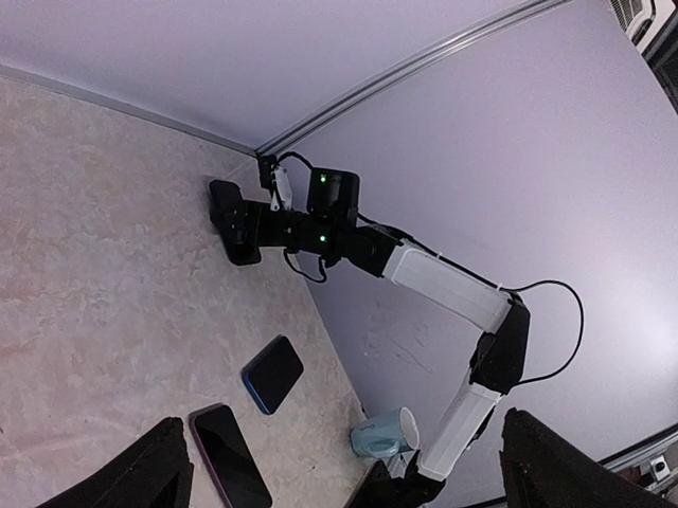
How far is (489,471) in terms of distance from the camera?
28.28 inches

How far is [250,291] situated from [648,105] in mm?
923

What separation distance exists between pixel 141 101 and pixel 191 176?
0.161 m

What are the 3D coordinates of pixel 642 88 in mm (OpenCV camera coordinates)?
(683, -376, 590)

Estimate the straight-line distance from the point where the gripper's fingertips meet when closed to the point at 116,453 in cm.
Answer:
30.9

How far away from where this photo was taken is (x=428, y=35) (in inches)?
27.48

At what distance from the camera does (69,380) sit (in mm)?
267

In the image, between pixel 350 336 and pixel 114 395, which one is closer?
pixel 114 395

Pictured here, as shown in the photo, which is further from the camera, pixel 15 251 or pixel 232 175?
pixel 232 175

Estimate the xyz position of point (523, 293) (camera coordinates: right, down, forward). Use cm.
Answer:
(37.9, 8.0, 70.7)

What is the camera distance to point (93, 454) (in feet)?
0.829

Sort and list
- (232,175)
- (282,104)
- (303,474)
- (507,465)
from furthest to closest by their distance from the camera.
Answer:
(282,104) → (232,175) → (303,474) → (507,465)

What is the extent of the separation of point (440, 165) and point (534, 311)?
0.368 metres

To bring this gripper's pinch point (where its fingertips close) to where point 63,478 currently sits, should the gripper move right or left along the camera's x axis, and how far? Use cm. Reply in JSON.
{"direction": "left", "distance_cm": 23.5}

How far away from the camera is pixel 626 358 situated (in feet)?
2.016

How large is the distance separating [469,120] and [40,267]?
797 millimetres

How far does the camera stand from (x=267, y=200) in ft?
2.595

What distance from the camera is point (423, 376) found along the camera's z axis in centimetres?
78.2

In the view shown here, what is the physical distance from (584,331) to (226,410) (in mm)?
690

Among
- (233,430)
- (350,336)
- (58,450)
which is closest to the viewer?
(58,450)

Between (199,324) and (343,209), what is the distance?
0.816ft

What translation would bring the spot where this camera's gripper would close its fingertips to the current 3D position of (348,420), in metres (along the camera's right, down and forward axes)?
(0.014, 0.271, 0.585)

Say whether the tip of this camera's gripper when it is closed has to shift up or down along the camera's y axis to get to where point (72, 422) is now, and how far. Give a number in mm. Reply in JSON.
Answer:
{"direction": "down", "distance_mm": 99}

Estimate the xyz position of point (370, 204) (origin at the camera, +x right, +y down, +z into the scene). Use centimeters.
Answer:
(6.7, -11.1, 82.7)

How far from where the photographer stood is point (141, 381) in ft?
1.122

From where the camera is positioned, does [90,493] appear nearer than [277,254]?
Yes

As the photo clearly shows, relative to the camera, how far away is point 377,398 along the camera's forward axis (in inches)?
32.19
